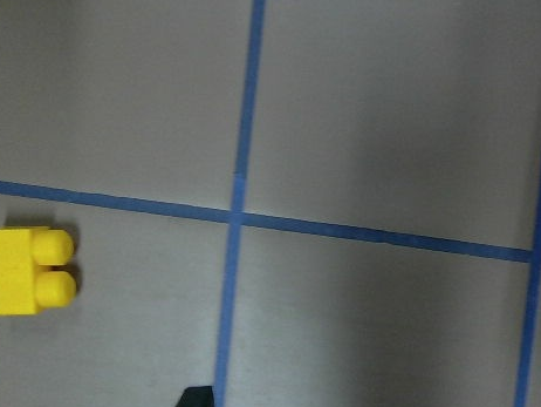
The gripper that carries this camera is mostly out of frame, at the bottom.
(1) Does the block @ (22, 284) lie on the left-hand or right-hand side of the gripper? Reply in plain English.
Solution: For alignment with the block @ (22, 284), the direction of travel is left.
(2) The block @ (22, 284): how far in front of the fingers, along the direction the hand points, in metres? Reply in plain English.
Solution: Only counting the approach direction, the block @ (22, 284) is forward of the fingertip plane by 0.231 m.
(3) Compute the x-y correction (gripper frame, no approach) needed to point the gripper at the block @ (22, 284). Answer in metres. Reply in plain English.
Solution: To line the gripper up with the block @ (22, 284) in its own frame, it should move 0.247 m left and 0.031 m down.
